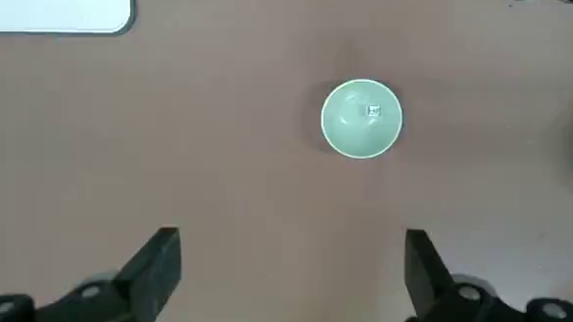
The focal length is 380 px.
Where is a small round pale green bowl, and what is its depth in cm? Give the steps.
Pixel: (363, 115)
Edges: (322, 118), (401, 118)
Size in the image = 401 − 322 = 79 px
Actual size ≈ 12.3 cm
Depth = focal length × actual size / size in the image = 380 × 12.3 / 79 = 59.2 cm
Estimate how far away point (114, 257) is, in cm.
67.4
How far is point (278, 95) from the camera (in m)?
0.621
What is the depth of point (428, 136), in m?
0.628
